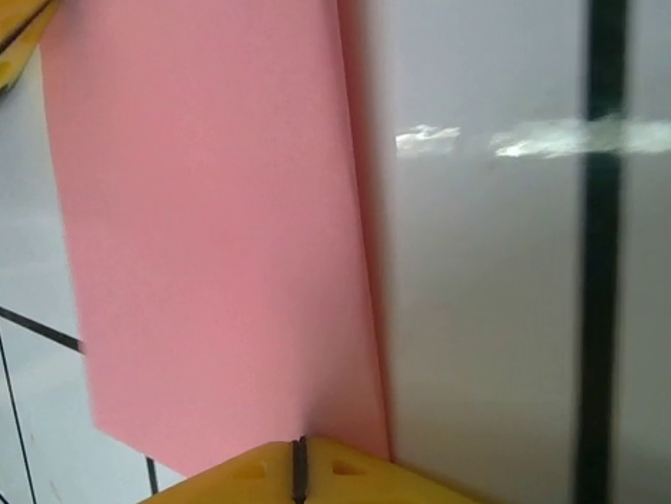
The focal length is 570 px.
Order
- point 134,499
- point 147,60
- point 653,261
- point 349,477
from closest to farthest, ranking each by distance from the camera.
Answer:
1. point 653,261
2. point 349,477
3. point 147,60
4. point 134,499

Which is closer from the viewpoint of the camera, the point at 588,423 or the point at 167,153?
the point at 588,423

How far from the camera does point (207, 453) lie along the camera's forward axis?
0.12 m

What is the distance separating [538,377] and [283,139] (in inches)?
1.84

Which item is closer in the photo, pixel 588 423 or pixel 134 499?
pixel 588 423

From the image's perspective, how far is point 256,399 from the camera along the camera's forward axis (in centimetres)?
10.0

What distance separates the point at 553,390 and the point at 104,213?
99mm

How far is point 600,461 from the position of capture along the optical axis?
0.06 metres

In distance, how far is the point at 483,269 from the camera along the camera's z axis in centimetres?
6.7

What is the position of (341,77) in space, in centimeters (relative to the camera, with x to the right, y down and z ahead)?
(0.1, -2.3, 7.4)

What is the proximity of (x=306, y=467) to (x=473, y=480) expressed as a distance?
2.2 centimetres

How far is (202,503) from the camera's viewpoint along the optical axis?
2.72 inches

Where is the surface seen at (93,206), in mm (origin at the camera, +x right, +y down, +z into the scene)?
(-56, -11, 125)

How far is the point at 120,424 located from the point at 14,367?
0.253 feet

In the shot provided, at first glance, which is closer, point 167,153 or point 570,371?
point 570,371

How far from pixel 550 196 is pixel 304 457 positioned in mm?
49

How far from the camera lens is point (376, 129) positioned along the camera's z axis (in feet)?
0.24

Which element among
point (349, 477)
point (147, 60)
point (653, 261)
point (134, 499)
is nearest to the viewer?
point (653, 261)

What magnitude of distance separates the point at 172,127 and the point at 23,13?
36 millimetres

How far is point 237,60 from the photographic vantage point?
0.282 feet

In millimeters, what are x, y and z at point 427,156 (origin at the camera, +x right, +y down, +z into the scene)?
(11, -11, 69)

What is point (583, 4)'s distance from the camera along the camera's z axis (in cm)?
5.5

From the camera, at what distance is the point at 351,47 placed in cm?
7.2
